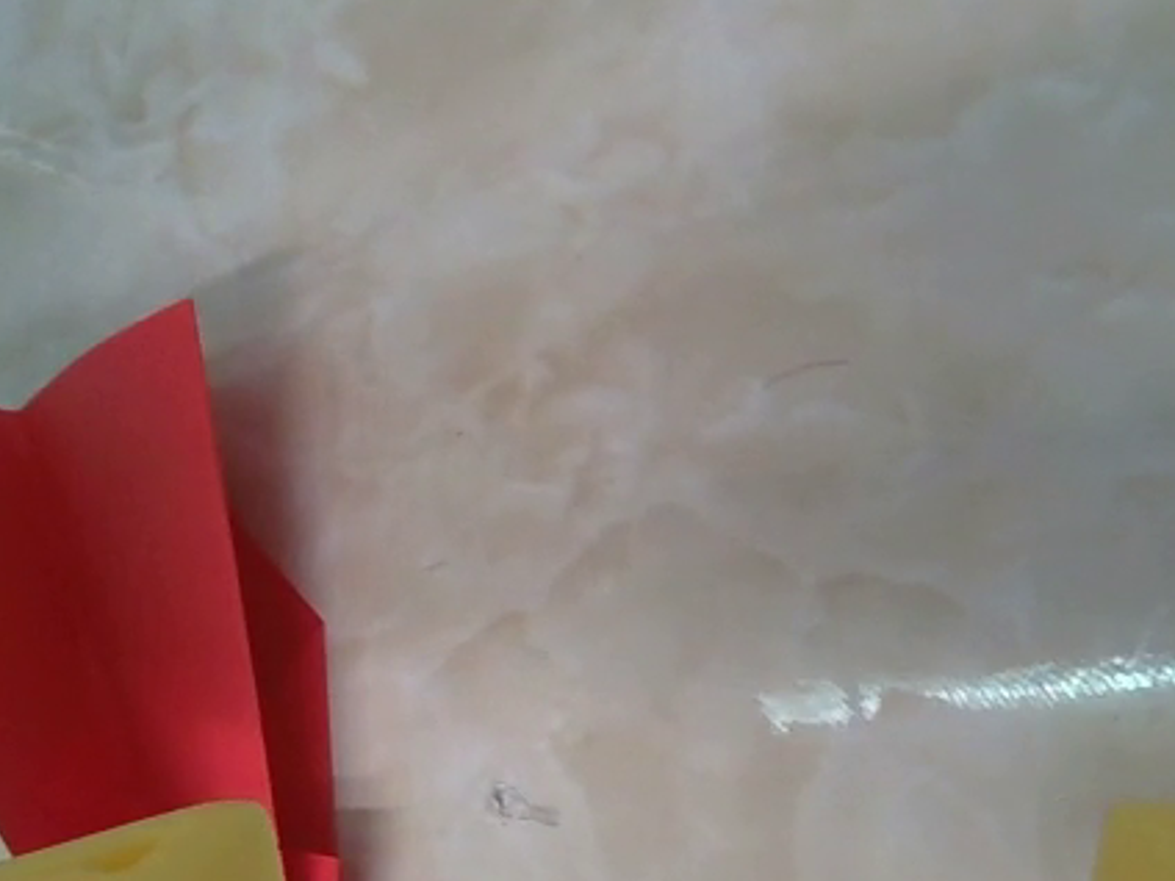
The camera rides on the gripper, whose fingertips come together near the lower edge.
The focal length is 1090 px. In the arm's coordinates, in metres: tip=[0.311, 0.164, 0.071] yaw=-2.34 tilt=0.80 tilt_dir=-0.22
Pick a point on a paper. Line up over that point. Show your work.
Paper: pixel (137, 655)
Going straight down, the gripper lands at: (905, 786)
Offset right in the image ≈ -0.145 m
Offset up in the image ≈ 0.019 m
Image right, in the arm's axes = (cos(yaw), sin(yaw)) = (cos(-2.34), sin(-2.34)) = (-0.696, -0.718)
Image up, in the arm's axes = (-sin(yaw), cos(yaw)) = (0.718, -0.696)
Move = offset right · image right + offset up · image up = -0.145 · (-0.696, -0.718) + 0.019 · (0.718, -0.696) = (0.115, 0.091) m
Target = tip + move = (0.311, 0.164) + (0.115, 0.091) = (0.426, 0.255) m
Distance to move = √(0.115² + 0.091²) = 0.147 m
Lined up before moving (within 0.02 m)? 0.147 ≥ 0.02, so no
